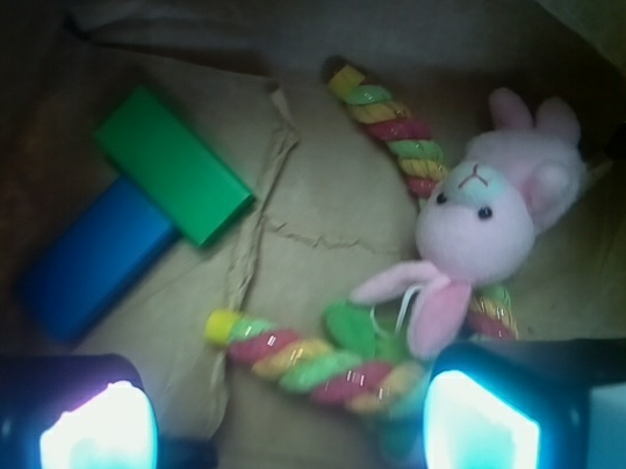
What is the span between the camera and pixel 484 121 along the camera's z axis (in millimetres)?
169

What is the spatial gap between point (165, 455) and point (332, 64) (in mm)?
171

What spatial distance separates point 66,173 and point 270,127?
86 millimetres

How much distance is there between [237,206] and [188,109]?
4.9 cm

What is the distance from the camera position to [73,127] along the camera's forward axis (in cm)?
14.8

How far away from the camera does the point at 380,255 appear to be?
162 millimetres

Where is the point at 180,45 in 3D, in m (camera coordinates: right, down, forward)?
(-0.054, -0.078, 0.152)

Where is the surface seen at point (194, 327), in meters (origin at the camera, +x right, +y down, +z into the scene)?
(-0.046, 0.037, 0.147)

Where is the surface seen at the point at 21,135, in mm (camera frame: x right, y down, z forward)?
(-115, -40, 137)

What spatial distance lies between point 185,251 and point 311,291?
0.05 metres

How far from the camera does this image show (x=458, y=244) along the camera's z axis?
0.418 ft

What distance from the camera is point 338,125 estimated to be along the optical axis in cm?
16.5

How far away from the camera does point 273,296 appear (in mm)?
155

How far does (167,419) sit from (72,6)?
15.8 cm

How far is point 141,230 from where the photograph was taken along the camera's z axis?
0.455 feet

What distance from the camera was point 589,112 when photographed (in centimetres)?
16.5

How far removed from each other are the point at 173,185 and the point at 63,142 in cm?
5.6

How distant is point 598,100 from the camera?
0.526 ft
